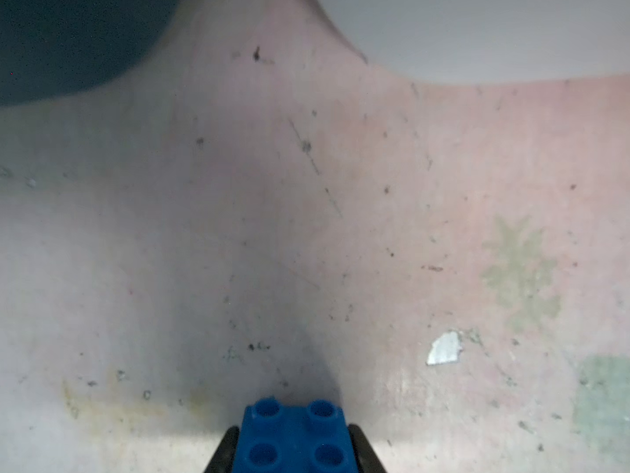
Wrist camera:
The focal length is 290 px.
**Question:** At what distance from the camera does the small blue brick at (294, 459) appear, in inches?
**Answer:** It's roughly 2.8 in from the lens.

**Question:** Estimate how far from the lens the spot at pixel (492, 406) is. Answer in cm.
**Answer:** It's roughly 9.8 cm from the lens.

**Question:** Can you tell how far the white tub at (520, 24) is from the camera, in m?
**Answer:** Somewhere near 0.081 m.

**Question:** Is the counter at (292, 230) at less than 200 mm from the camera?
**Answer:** Yes

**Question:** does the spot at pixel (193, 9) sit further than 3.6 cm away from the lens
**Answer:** Yes

